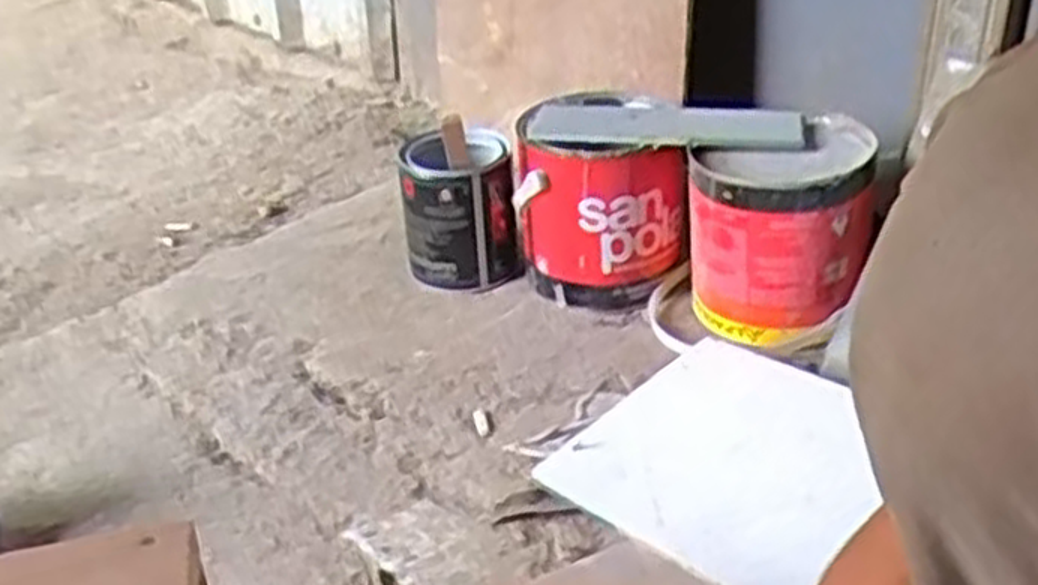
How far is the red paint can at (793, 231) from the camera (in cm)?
93.6
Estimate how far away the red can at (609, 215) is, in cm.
102.8
